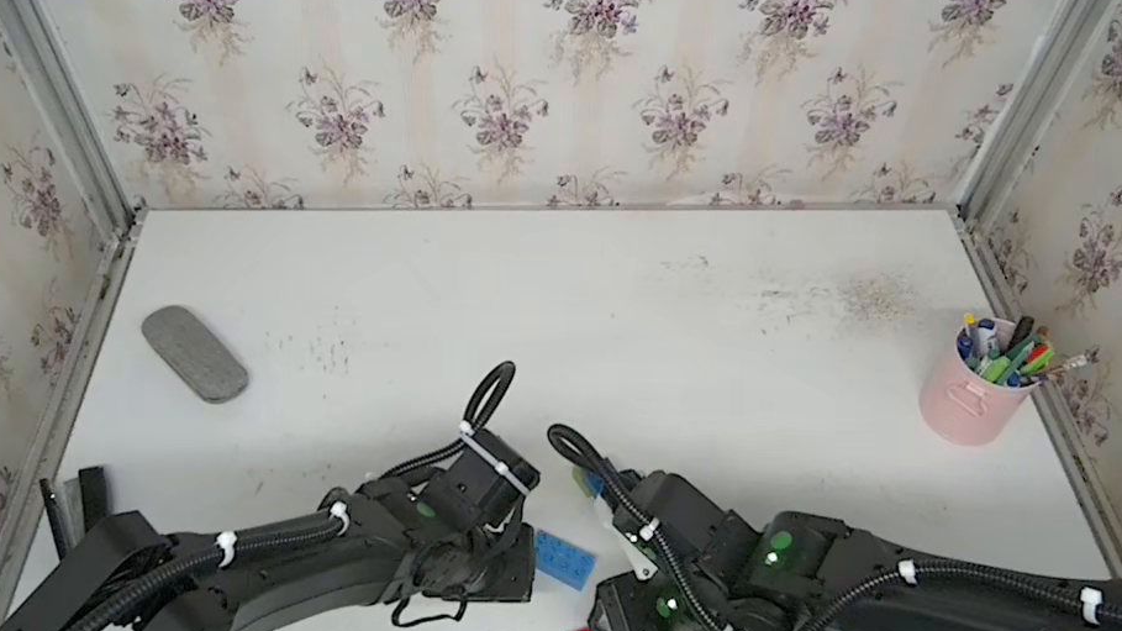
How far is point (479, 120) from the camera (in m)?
1.161
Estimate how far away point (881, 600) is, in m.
0.540
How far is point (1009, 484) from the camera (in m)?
0.978
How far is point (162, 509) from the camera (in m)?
0.929
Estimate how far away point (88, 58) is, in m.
1.065
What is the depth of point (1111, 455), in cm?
101.7
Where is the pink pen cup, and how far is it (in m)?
(960, 404), 0.945 m
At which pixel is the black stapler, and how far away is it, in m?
(77, 506), 0.914 m
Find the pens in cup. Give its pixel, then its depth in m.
(990, 348), 0.963 m
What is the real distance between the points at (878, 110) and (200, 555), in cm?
99.6
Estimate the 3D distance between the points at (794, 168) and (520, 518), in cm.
71.9
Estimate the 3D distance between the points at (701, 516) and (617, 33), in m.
0.639
